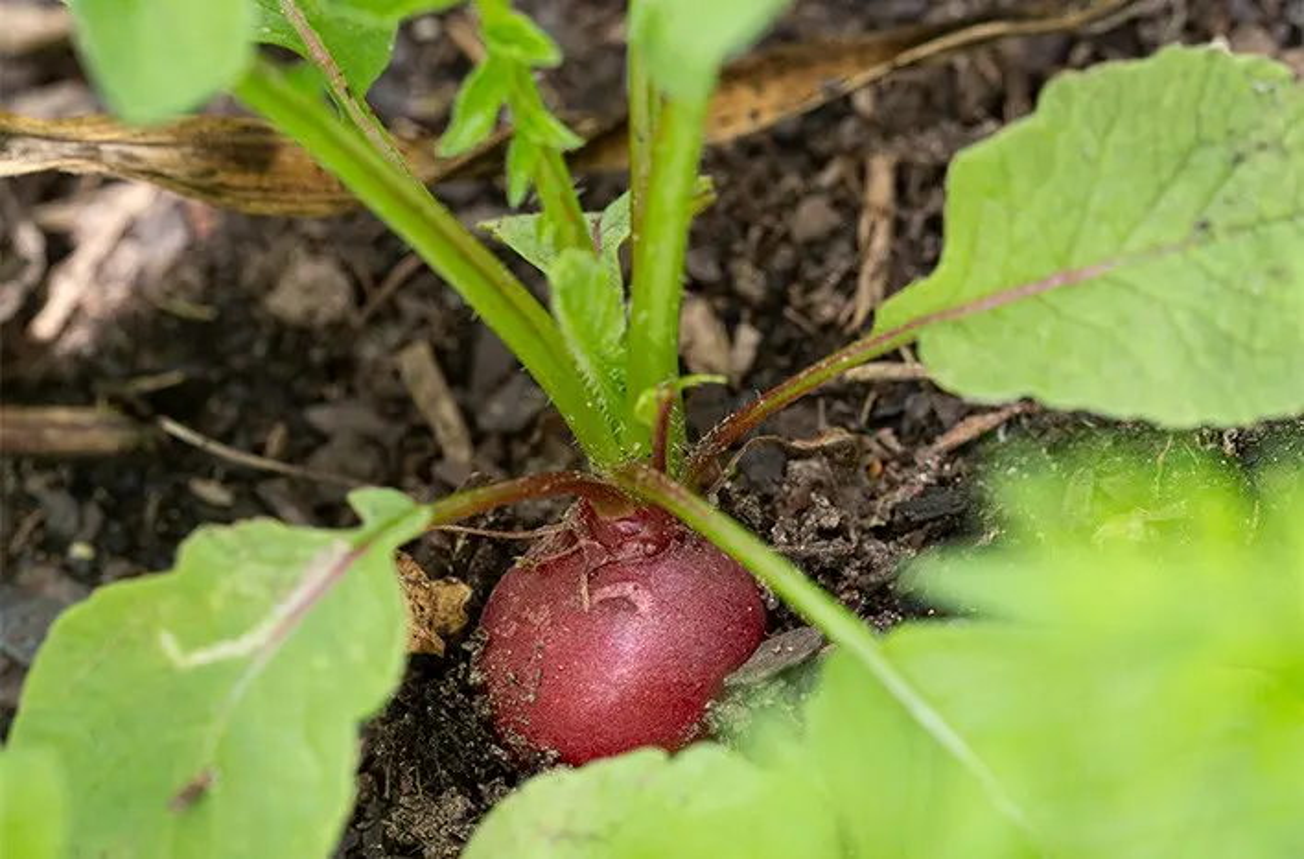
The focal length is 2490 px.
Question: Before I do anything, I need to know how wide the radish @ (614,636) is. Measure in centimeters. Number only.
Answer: 3.1

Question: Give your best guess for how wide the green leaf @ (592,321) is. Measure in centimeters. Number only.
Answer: 0.7

